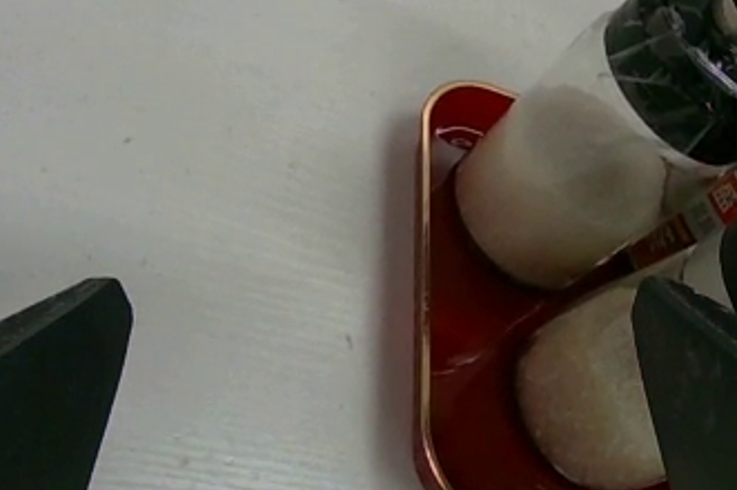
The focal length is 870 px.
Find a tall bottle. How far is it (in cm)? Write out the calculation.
Pixel: (680, 79)
Edge pixels: (599, 21), (721, 175)
Size in pixels = √((721 - 599)² + (175 - 21)²) = 196 px
True size ≈ 5.8 cm
Distance from the camera = focal length · true size / size in pixels = 870 · 5.8 / 196 = 25.7 cm
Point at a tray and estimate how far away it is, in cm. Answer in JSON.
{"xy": [482, 468], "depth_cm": 26.8}
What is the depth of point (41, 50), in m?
0.272
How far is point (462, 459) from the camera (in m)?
0.266
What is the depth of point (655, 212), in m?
0.272
